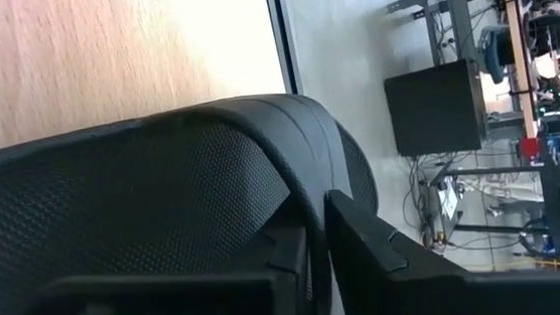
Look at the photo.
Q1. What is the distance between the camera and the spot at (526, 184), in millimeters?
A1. about 2597mm

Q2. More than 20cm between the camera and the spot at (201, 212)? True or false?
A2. false

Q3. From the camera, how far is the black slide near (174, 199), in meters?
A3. about 0.115m

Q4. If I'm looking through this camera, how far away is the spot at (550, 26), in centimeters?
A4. about 249.3cm

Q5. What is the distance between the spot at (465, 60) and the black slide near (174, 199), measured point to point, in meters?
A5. about 2.325m

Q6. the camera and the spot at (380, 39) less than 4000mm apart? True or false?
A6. true

